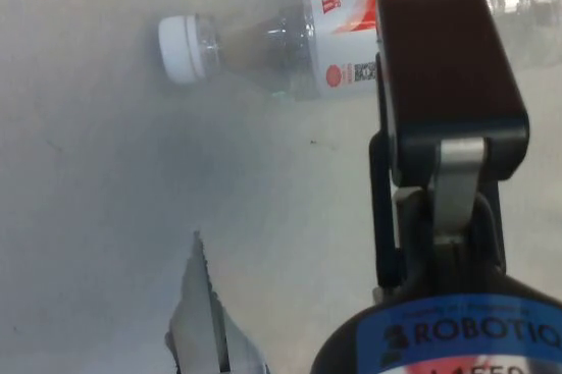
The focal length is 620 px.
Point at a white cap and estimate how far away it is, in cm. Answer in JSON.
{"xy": [177, 31], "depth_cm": 29.7}
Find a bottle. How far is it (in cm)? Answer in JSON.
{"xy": [558, 3], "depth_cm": 29.0}
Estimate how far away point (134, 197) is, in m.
0.398
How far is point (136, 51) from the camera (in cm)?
33.8
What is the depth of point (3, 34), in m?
0.320
